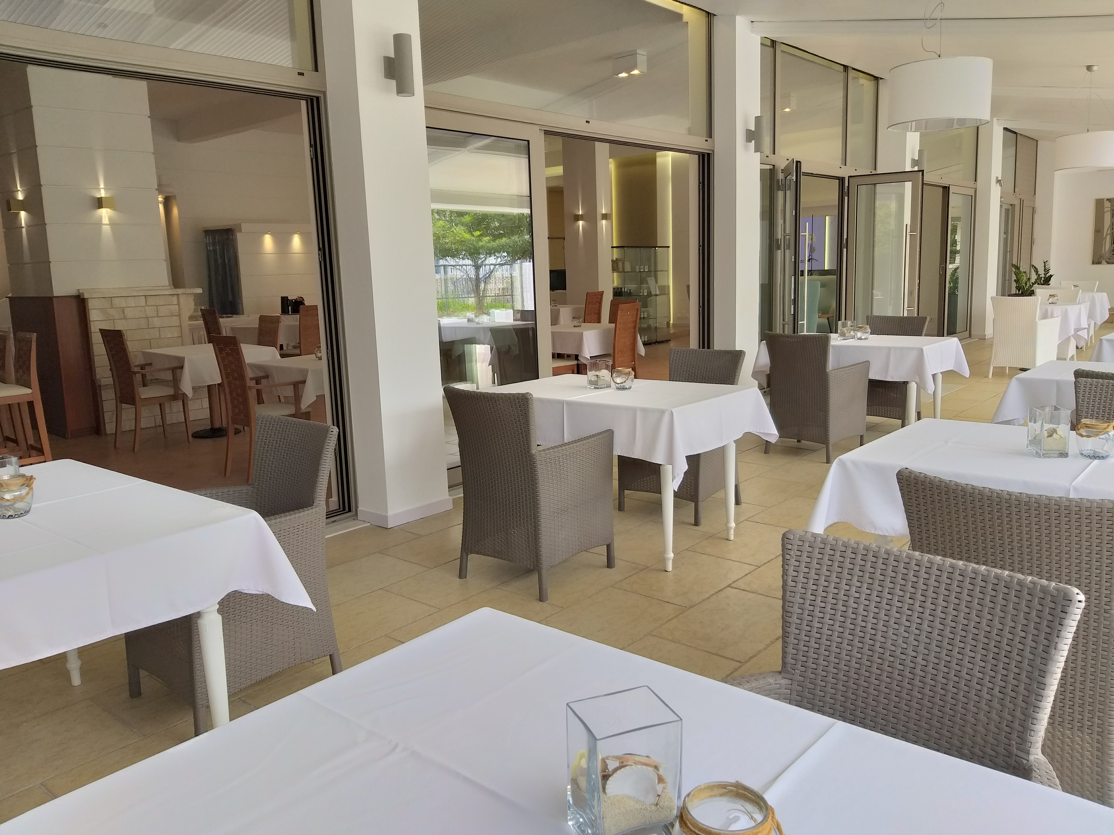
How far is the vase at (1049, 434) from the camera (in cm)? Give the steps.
Endpoints: (1049, 405), (1049, 457)
Physical size ≈ 15.5 cm
Size in the image = 457 - 405 = 52 px
Focal length ≈ 840 px
Distance from the camera = focal length × physical size / size in the image = 840 × 15.5 / 52 = 250.4 cm
